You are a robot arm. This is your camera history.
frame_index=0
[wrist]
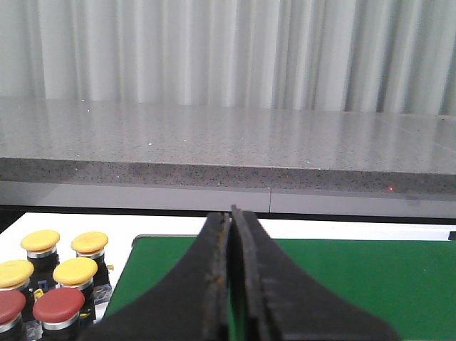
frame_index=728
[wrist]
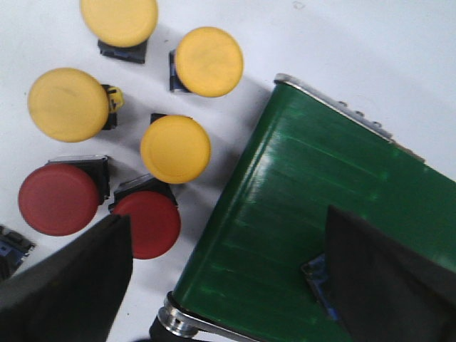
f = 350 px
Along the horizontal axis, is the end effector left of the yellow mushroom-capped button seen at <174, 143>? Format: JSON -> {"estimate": false}
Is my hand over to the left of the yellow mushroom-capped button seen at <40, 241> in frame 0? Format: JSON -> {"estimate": false}
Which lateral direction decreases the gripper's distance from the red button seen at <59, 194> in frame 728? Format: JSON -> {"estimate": "left"}
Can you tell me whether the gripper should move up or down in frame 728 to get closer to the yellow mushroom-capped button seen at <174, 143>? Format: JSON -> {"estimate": "up"}
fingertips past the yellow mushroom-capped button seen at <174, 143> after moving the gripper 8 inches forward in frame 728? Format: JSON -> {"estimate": true}
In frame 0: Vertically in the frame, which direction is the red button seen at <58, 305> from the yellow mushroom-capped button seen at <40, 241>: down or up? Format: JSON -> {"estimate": "down"}
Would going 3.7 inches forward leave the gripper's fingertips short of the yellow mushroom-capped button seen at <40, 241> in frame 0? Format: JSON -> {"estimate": true}
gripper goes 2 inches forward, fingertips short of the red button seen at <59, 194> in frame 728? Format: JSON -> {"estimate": true}
